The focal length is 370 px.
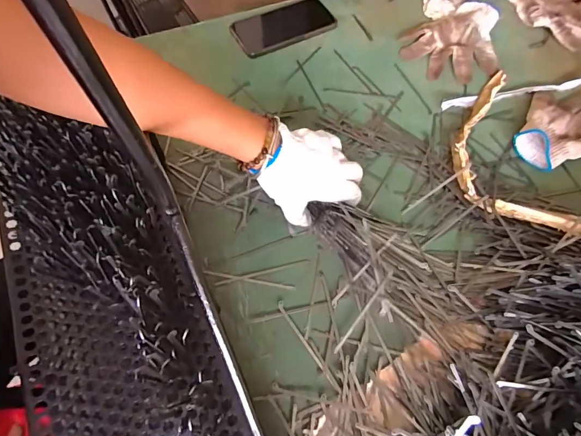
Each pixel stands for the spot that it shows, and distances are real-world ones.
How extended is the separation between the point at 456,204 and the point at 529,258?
0.105 m

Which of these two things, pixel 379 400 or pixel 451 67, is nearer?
pixel 379 400

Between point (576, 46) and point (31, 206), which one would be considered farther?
point (576, 46)

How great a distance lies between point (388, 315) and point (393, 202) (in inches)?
5.72

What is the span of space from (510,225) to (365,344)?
23.7cm

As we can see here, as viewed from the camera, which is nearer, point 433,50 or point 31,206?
point 31,206

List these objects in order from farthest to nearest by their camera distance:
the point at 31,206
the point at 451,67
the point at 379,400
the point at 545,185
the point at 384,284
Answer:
1. the point at 451,67
2. the point at 545,185
3. the point at 384,284
4. the point at 379,400
5. the point at 31,206

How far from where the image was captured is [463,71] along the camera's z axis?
0.562 metres

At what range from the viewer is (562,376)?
33.8cm

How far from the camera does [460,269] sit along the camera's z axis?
42.5 cm

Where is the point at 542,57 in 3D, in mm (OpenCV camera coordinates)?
(417, -266, 590)

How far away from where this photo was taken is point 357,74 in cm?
57.0

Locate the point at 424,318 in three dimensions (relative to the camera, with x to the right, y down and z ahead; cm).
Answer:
(14.7, 11.0, 39.8)

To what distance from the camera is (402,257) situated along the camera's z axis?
0.429 m

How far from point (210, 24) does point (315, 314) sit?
1.597 feet

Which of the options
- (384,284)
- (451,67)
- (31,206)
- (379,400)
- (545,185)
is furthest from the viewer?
(451,67)

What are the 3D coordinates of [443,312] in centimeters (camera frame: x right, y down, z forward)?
(17.2, 10.5, 40.5)

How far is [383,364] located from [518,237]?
0.230m

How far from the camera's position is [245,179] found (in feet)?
1.550

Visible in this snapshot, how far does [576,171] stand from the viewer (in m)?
0.487

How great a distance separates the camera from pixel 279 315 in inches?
15.75

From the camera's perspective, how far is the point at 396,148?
507mm

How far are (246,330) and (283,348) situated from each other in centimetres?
4.3
